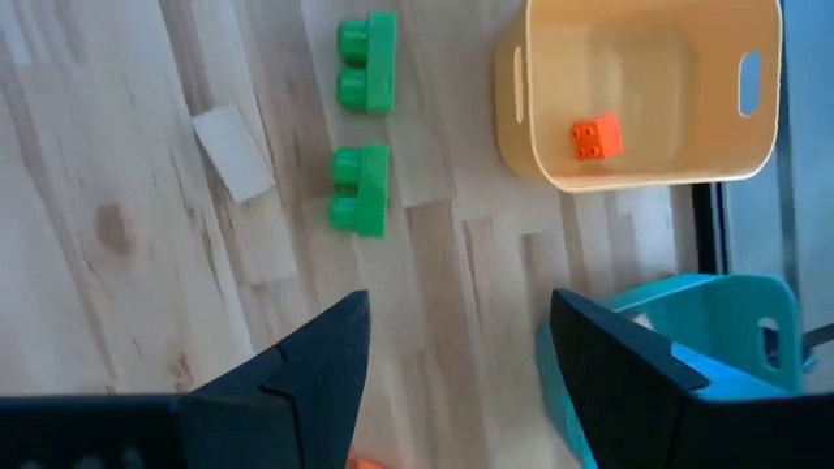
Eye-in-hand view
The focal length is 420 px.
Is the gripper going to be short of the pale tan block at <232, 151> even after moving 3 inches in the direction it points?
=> Yes
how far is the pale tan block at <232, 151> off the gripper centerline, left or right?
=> Left by 5.5 inches
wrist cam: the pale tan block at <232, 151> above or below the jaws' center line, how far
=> Up by 0.4 inches
